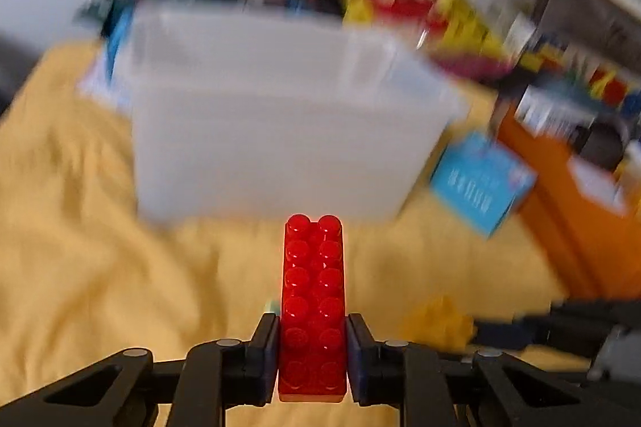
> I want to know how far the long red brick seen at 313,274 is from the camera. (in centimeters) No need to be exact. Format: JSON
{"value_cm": 16}
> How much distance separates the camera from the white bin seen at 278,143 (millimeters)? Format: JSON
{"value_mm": 304}
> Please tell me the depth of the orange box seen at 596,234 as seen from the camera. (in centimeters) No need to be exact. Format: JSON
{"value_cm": 37}
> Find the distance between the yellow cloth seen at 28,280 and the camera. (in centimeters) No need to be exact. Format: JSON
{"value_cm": 25}
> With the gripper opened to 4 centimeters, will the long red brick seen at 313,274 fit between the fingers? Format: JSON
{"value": true}
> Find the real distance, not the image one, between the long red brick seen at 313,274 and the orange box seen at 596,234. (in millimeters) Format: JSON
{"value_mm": 371}
